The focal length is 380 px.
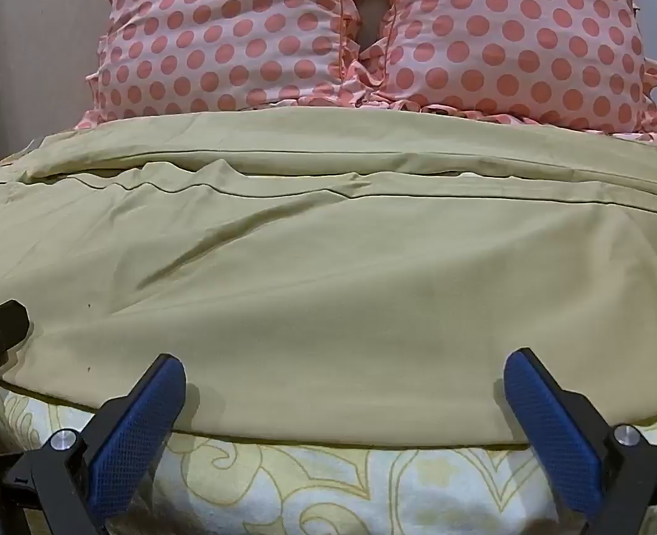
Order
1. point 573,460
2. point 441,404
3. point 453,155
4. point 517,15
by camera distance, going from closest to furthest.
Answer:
point 573,460, point 441,404, point 453,155, point 517,15

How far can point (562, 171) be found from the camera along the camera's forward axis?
0.806 ft

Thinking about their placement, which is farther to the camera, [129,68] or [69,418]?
[129,68]

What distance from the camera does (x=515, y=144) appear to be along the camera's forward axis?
30.3 cm

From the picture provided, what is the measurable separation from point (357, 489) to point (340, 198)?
0.16 m

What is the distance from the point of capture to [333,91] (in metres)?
0.45

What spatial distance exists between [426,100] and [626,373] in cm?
41.2

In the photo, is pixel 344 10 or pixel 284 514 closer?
pixel 284 514

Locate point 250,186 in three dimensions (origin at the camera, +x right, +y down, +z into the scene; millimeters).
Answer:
(-53, -54, 249)

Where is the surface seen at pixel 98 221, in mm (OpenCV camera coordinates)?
(-149, -28, 212)

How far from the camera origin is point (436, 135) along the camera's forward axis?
32.5 cm

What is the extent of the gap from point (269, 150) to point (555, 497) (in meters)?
0.28

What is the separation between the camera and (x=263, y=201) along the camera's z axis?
21.6 cm

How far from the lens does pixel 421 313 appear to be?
13.1 centimetres

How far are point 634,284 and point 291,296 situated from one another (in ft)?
0.50

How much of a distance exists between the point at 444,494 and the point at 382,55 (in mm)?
532

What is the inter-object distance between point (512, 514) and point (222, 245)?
162 millimetres

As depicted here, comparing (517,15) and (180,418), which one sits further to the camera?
(517,15)

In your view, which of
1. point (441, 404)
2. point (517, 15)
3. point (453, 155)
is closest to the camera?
point (441, 404)

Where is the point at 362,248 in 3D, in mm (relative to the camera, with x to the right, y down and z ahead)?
(15, -8, 169)

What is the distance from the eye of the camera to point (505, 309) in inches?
5.13

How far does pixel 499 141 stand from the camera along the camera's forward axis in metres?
0.31

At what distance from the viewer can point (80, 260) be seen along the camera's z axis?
0.17 m
